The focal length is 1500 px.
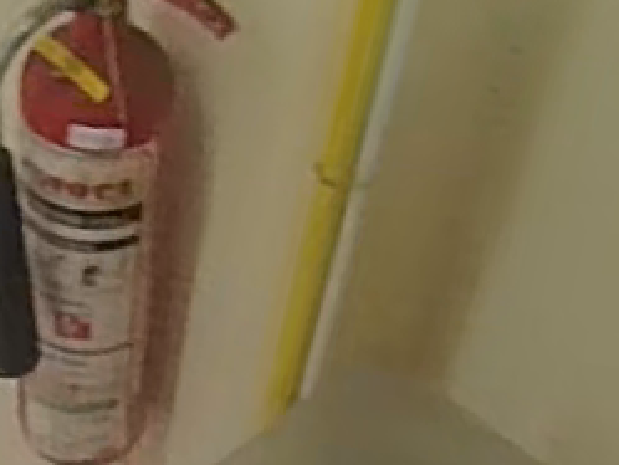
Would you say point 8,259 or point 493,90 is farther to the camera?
point 493,90

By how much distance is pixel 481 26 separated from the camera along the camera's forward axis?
1.235 meters

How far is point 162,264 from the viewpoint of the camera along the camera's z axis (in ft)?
4.166

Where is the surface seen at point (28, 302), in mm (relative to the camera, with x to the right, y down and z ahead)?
(-218, 54, 1155)

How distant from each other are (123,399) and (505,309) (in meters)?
0.334

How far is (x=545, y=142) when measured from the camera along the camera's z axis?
4.012ft

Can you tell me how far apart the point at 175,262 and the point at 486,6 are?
32.3cm

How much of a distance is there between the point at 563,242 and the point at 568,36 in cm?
16.1

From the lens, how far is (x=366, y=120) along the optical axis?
1.033m

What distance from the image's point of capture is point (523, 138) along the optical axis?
1.237 meters

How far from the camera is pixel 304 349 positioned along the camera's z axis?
1.159m

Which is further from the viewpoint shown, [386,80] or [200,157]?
[200,157]

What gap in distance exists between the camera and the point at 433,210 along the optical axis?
1375 millimetres

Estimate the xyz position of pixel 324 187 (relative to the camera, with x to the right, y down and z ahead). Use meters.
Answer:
(0.010, -0.031, 1.065)

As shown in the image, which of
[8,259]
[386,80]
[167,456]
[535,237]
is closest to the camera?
[386,80]

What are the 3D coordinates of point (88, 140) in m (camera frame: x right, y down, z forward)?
(-0.159, -0.067, 1.076)

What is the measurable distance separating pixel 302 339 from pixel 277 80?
197mm

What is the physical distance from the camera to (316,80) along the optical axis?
1.091 metres

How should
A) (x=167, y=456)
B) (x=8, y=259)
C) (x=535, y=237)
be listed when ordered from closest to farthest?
(x=8, y=259) → (x=535, y=237) → (x=167, y=456)

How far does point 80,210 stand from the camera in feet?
3.691

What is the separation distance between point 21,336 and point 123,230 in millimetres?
119

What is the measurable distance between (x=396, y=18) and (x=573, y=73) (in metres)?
0.263

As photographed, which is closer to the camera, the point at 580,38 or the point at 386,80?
the point at 386,80
